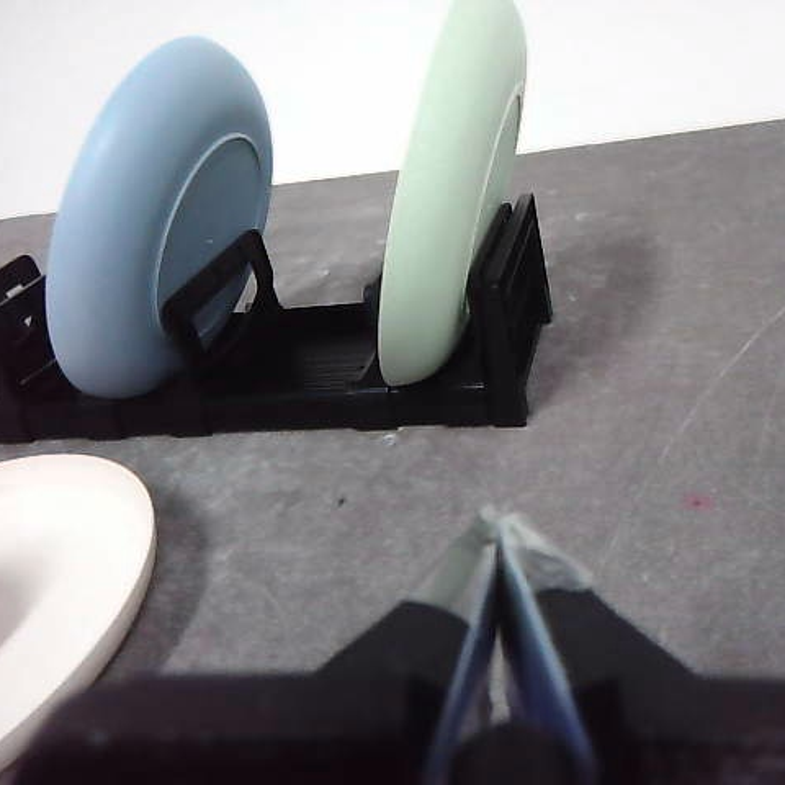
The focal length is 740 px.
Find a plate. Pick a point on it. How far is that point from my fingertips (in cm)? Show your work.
Where the fingertips would meet: at (499, 532), depth ≈ 13.4 cm
Plate: at (172, 170), depth ≈ 33.8 cm
Forward = object depth - fingertip depth = 33.8 - 13.4 = 20.4 cm
Right of the fingertips ≈ -14.9 cm
Down from the fingertips ≈ -12.6 cm
Total distance = √(forward² + right² + down²) = √(20.4² + (-14.9)² + (-12.6)²) = 28.2 cm
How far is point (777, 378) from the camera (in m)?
0.360
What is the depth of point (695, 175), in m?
0.613
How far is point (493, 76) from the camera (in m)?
0.301
